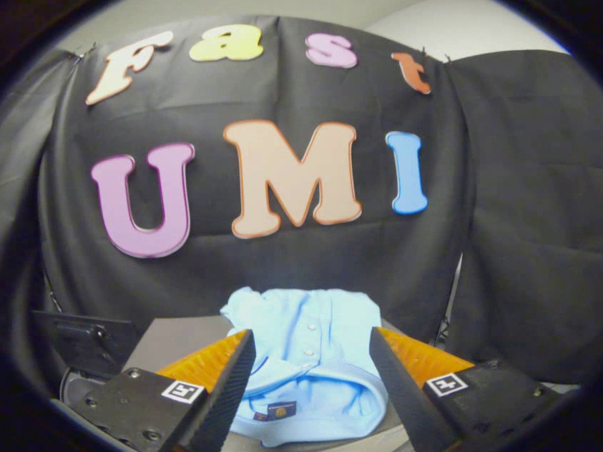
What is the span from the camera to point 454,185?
27.76 inches

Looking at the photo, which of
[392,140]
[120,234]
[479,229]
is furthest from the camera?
[479,229]

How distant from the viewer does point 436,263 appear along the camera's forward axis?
2.383ft

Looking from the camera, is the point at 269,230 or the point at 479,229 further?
the point at 479,229

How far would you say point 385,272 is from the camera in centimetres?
68.8

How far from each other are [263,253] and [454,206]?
683 mm

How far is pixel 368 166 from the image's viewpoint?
611mm

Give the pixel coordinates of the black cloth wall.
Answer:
[530, 220]

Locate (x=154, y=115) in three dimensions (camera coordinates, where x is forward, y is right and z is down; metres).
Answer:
(0.435, -0.367, -0.319)

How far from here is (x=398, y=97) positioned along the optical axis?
0.605m

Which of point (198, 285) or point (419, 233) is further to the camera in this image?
point (419, 233)

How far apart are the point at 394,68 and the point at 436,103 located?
23.8cm

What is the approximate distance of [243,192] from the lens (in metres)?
0.527

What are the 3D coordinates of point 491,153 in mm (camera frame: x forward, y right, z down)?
(696, 789, -367)

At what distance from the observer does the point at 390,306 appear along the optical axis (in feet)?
2.304

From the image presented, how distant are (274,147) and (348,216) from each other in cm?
27.8

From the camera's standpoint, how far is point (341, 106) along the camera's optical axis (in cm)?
55.2

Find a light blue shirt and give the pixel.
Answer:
(308, 370)

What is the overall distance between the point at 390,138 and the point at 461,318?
39.08 inches
